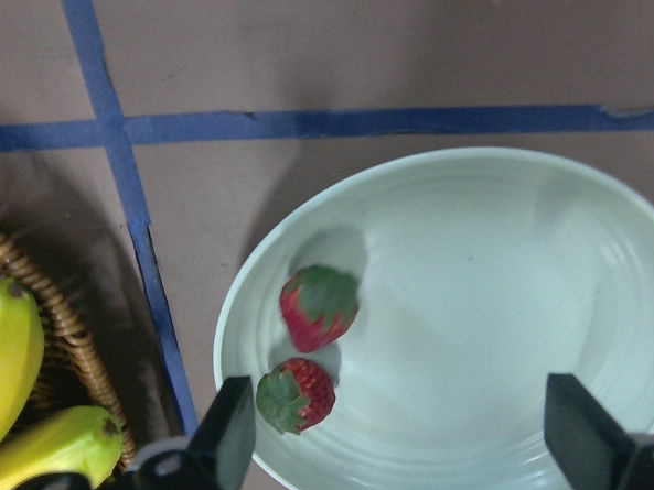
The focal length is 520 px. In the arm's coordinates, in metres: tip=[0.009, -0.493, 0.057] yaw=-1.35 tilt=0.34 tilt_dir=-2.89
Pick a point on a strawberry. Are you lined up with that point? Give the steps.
Strawberry: pixel (295, 396)
Going straight down, the gripper lands at: (390, 282)
Gap right in the picture ≈ -0.040 m
Gap up in the picture ≈ -0.041 m
Picture right, in the arm's axes = (cos(yaw), sin(yaw)) = (cos(-1.35), sin(-1.35)) = (0.219, -0.976)
Picture up, in the arm's axes = (-sin(yaw), cos(yaw)) = (0.976, 0.219)
Move = gap right * picture right + gap up * picture up = -0.040 * (0.219, -0.976) + (-0.041) * (0.976, 0.219) = (-0.049, 0.030) m
Target = tip + move = (0.009, -0.493) + (-0.049, 0.030) = (-0.040, -0.463) m
Distance to move = sqrt((-0.049)^2 + 0.030^2) = 0.057 m
Lined up (within 0.02 m)? 0.057 >= 0.02, so no
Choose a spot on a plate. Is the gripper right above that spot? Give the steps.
Plate: pixel (511, 267)
Going straight down, the gripper lands at: (390, 282)
Gap right in the picture ≈ 0.048 m
Gap up in the picture ≈ 0.006 m
Picture right, in the arm's axes = (cos(yaw), sin(yaw)) = (cos(-1.35), sin(-1.35)) = (0.219, -0.976)
Picture up, in the arm's axes = (-sin(yaw), cos(yaw)) = (0.976, 0.219)
Move = gap right * picture right + gap up * picture up = 0.048 * (0.219, -0.976) + 0.006 * (0.976, 0.219) = (0.016, -0.046) m
Target = tip + move = (0.009, -0.493) + (0.016, -0.046) = (0.025, -0.539) m
Distance to move = sqrt(0.016^2 + (-0.046)^2) = 0.049 m
Lined up (within 0.02 m)? 0.049 >= 0.02, so no
